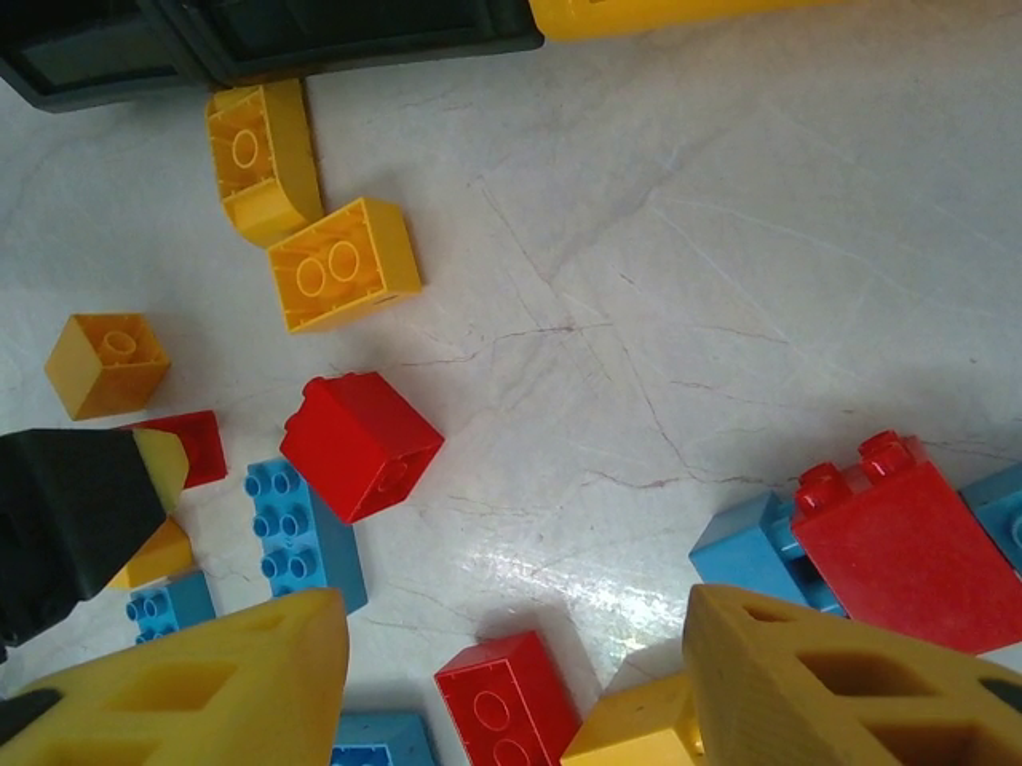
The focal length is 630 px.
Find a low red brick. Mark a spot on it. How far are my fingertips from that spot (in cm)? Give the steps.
Where the fingertips would meet: at (513, 621), depth: about 9.3 cm
Low red brick: at (510, 694), depth: about 19.6 cm
Forward = object depth - fingertip depth = 19.6 - 9.3 = 10.3 cm
Right of the fingertips: about 0.1 cm
Down from the fingertips: about 6.2 cm
Total distance = sqrt(forward^2 + right^2 + down^2) = sqrt(10.3^2 + 0.1^2 + 6.2^2) = 12.0 cm
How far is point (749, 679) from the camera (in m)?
0.07
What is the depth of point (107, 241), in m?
0.31
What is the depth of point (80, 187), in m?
0.31
